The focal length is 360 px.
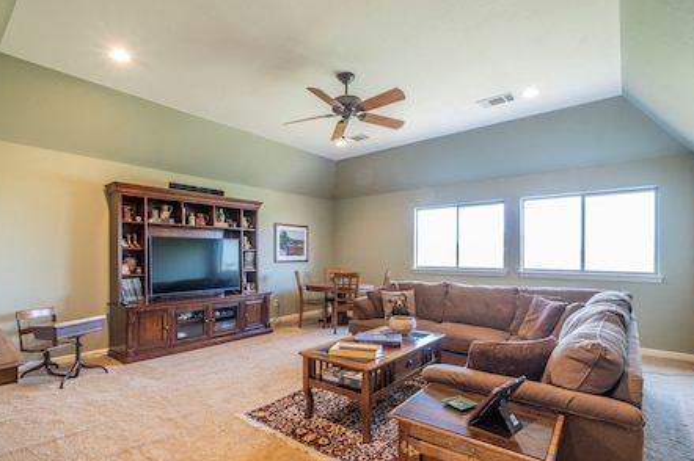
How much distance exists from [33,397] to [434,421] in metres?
3.67

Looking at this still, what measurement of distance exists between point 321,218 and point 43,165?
4.72 metres

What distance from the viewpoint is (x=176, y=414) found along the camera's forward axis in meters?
2.81

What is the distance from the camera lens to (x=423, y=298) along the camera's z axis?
184 inches

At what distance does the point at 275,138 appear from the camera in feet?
19.3

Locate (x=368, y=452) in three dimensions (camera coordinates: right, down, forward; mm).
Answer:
(136, 1458, 2281)

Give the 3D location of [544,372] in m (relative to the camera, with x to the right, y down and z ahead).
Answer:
(0.96, 0.70, 1.75)

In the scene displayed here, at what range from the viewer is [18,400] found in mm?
3047

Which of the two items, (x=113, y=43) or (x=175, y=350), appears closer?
(x=113, y=43)

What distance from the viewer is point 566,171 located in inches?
214

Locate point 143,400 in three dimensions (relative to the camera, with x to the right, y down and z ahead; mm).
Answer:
(-1806, 1519, 3092)

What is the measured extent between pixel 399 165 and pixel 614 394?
540 centimetres

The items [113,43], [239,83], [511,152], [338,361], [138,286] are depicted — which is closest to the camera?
[338,361]

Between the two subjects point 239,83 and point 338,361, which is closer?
point 338,361

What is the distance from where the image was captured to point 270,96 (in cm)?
427

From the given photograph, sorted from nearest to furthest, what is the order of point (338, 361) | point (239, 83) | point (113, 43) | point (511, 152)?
point (338, 361) < point (113, 43) < point (239, 83) < point (511, 152)

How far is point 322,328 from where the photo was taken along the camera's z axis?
6.33 metres

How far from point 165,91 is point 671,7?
437 cm

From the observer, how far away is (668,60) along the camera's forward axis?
301 centimetres

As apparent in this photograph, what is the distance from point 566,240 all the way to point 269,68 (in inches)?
186

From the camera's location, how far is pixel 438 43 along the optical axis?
3.25 meters

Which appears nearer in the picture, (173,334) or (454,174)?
(173,334)

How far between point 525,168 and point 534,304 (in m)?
2.60
